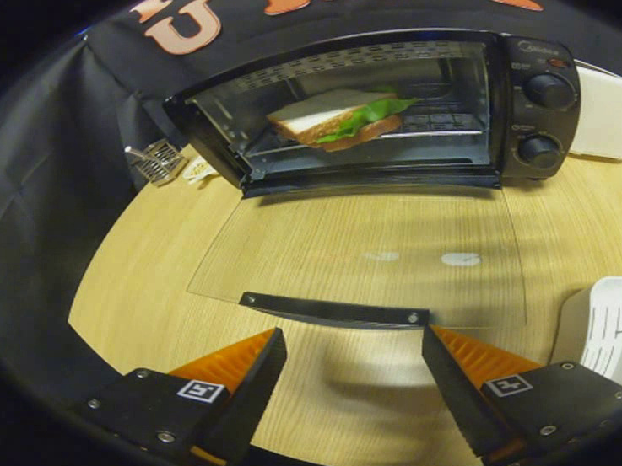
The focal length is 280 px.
1. depth from camera for the surface at [312, 385]
Answer in inches.
Approx. 7.3 inches
2. Give the pixel coordinates of a small metal rack. Not visible? Then just say 'none'.
[157, 160]
3. Estimate the camera's range to the surface at [365, 195]. Answer in inches.
Approx. 11.7 inches
